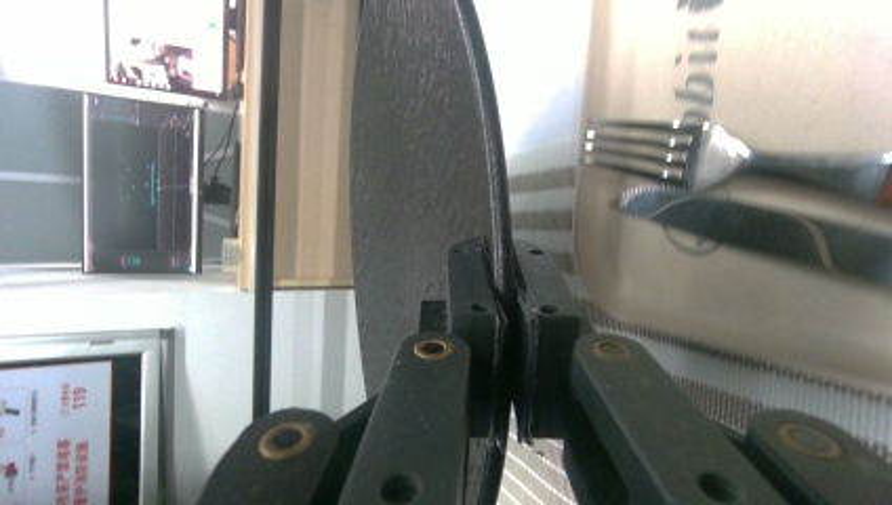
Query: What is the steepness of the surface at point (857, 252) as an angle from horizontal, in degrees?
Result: 3 deg
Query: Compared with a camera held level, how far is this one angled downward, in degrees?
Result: 25 deg
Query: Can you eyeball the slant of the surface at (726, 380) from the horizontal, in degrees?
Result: 1 deg
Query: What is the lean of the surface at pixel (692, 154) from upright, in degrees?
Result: 88 deg
